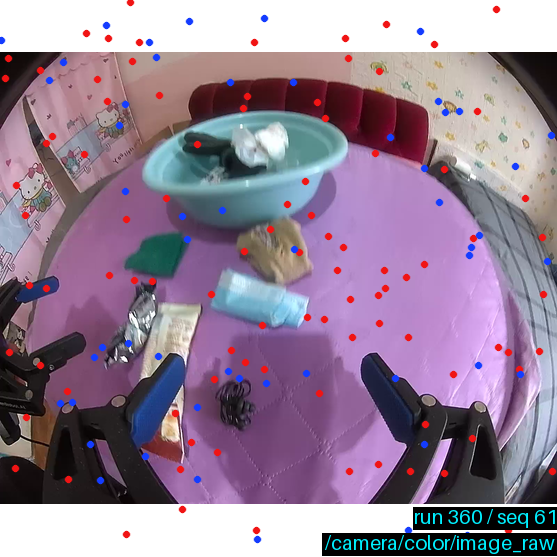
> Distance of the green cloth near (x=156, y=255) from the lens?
9.2 inches
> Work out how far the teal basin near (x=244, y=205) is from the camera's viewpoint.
8.0 inches
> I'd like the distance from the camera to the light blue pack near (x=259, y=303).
7.1 inches
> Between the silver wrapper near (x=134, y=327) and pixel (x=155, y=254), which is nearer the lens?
The silver wrapper near (x=134, y=327)
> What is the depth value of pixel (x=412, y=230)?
9.7 inches
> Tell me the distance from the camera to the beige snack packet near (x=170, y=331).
7.4 inches
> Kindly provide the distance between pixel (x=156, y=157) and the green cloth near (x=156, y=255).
5.8 inches
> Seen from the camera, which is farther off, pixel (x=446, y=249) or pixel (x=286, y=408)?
Pixel (x=446, y=249)
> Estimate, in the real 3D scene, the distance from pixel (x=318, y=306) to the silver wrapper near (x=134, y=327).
7.5 inches
